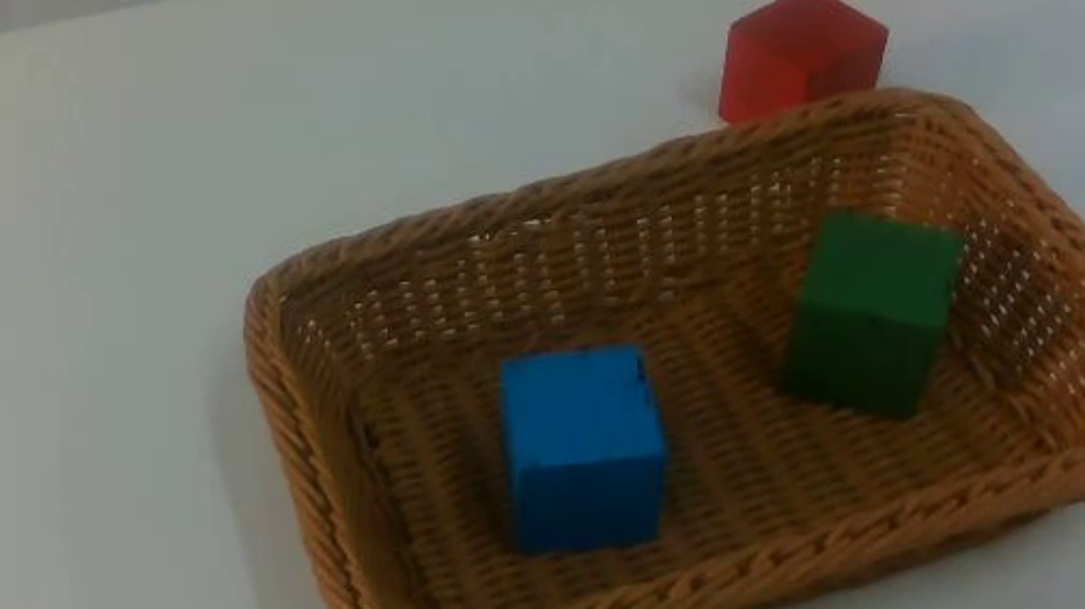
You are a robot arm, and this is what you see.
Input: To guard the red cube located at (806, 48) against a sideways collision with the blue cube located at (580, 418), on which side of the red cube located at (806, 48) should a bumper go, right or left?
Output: Left
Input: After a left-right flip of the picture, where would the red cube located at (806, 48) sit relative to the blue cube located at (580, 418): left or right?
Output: Left
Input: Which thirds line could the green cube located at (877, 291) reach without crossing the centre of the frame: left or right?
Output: Right
